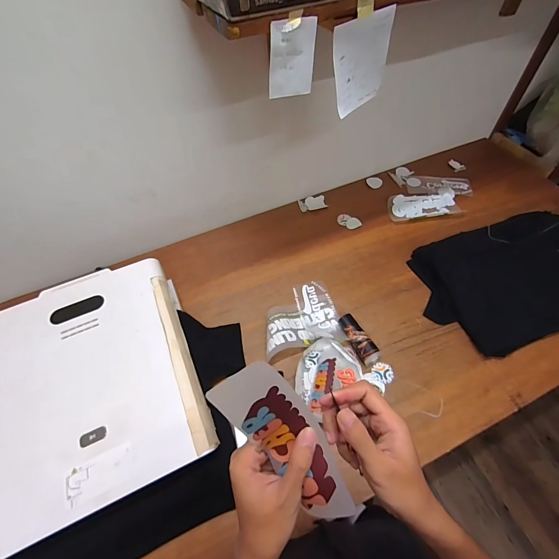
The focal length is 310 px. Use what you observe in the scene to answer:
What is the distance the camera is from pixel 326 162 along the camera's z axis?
1.129m

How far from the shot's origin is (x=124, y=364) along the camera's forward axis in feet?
2.130

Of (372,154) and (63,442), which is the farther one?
(372,154)

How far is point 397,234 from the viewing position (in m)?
1.066

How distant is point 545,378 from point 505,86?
3.562ft

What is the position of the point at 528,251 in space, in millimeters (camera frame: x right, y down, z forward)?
(792, -90, 971)

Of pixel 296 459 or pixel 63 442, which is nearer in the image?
pixel 296 459

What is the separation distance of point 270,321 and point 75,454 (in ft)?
1.632

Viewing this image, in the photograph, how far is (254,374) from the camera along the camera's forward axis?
0.791ft

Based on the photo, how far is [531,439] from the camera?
1.404 m

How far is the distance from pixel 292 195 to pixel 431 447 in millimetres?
883

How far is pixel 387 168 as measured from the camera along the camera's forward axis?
123.5 centimetres

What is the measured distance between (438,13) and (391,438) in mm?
1194

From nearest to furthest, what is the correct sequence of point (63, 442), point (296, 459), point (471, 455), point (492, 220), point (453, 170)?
1. point (296, 459)
2. point (63, 442)
3. point (492, 220)
4. point (453, 170)
5. point (471, 455)

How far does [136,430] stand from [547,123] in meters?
1.650

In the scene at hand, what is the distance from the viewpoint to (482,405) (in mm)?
759

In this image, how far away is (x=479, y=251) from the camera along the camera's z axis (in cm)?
96.8

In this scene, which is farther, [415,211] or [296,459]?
[415,211]

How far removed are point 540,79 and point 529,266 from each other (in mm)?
808

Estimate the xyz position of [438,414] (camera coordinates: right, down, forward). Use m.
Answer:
(0.386, 0.330, 0.743)

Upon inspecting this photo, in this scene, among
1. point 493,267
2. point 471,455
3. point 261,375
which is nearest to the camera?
point 261,375

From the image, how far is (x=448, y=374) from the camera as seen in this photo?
79.9 cm

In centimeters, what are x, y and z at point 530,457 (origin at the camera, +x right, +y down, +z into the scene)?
(112.4, 79.8, 136.8)
